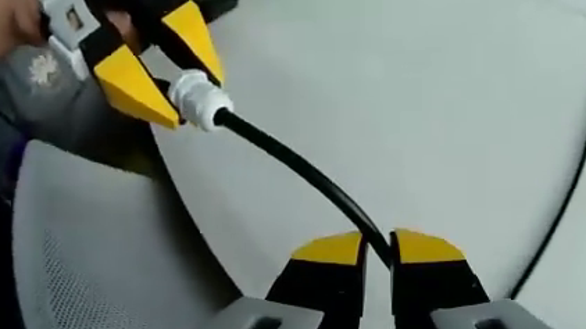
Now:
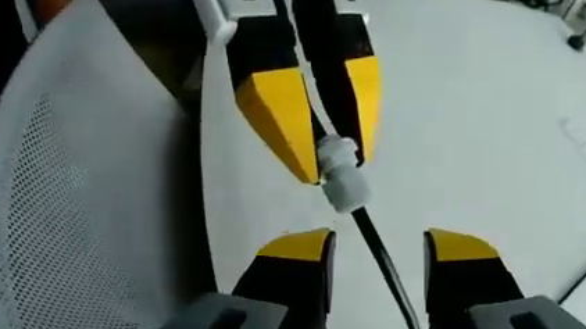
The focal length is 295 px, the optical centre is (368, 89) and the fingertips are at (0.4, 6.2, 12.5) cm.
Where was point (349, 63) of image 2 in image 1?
[165, 18]
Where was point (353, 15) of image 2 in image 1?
out of view
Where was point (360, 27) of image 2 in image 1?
out of view
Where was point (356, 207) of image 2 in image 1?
[214, 112]
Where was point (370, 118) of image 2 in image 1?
[204, 47]
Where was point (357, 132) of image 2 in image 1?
[199, 63]
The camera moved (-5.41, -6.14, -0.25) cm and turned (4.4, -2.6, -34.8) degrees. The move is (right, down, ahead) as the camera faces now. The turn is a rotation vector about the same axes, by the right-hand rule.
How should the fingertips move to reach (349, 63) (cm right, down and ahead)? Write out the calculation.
Same point in image 1: (165, 18)
Lens distortion: too large to triangulate
Estimated depth ≈ 13.2 cm
Right of the camera = (x − centre x) × depth ÷ focal length = (349 − 368) × 13.2 ÷ 295 = -0.9 cm
Down from the camera = (y − centre y) × depth ÷ focal length = (63 − 89) × 13.2 ÷ 295 = -1.2 cm
Offset = (right, down, depth) − fingertips = (-0.9, -1.2, 13.2) − (0.4, 6.2, 12.5) = (-1.3, -7.4, 0.7) cm
Would the fingertips close on that exact spot? no
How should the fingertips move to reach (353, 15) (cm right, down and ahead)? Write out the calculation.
Same point in image 1: out of view, so can't triangulate
Estimated depth ≈ 14.1 cm
Right of the camera = (x − centre x) × depth ÷ focal length = (353 − 368) × 14.1 ÷ 295 = -0.7 cm
Down from the camera = (y − centre y) × depth ÷ focal length = (15 − 89) × 14.1 ÷ 295 = -3.5 cm
Offset = (right, down, depth) − fingertips = (-0.7, -3.5, 14.1) − (0.4, 6.2, 12.5) = (-1.1, -9.7, 1.6) cm
Would the fingertips close on that exact spot? no
